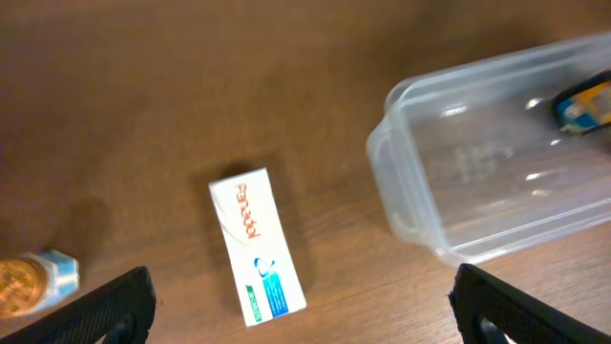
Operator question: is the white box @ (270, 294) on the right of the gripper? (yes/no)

no

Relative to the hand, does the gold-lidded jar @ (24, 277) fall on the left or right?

left

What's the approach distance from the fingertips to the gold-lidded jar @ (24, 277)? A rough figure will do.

3 inches

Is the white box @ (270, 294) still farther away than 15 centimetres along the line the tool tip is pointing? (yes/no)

no

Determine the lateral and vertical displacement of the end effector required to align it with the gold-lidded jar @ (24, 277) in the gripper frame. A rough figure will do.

8 inches to the left; 3 inches down

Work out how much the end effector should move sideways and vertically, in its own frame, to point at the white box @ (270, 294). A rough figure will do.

1 inch to the left; 5 inches down

